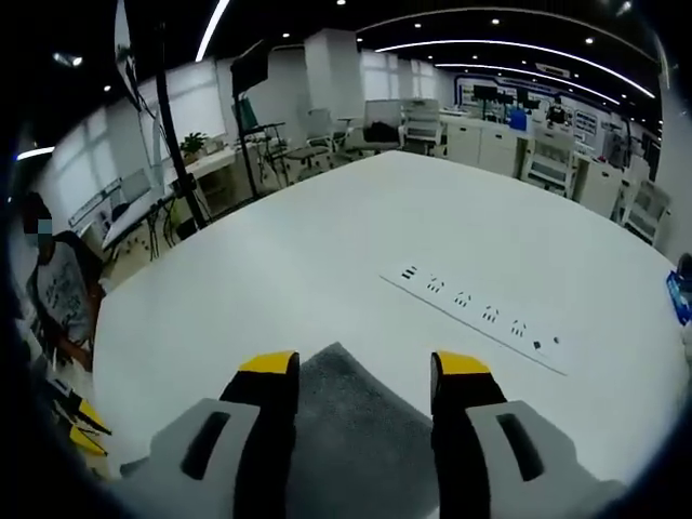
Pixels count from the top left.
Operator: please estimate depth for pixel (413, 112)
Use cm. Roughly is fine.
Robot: 218
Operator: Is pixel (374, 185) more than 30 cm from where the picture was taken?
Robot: Yes
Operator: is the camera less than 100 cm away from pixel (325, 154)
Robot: No
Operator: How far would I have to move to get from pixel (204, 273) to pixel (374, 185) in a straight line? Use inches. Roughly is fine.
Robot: 18
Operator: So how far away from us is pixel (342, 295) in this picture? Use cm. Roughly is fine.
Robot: 30
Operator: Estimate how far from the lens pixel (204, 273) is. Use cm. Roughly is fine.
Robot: 36
